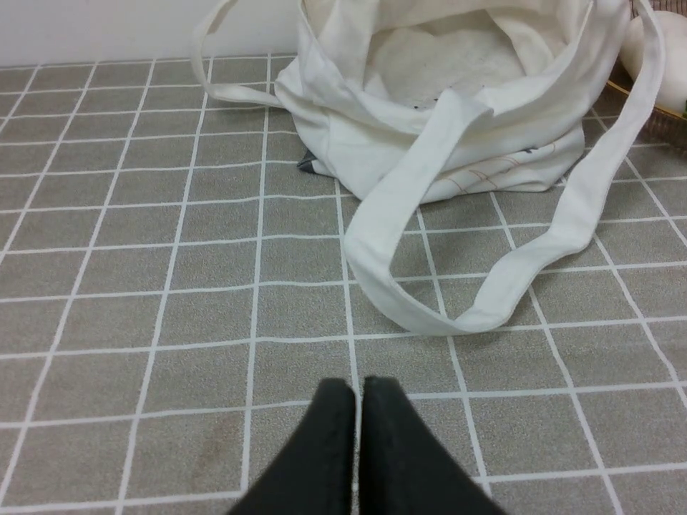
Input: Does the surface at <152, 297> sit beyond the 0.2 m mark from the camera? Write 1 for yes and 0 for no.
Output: 1
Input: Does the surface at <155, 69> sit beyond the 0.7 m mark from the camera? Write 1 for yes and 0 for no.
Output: 0
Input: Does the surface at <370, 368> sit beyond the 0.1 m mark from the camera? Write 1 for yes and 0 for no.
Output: 1
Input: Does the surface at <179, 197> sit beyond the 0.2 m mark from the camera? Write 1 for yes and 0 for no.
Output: 1
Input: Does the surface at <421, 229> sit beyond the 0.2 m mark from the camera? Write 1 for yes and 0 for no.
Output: 1
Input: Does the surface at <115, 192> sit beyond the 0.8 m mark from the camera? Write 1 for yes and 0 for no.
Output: 0
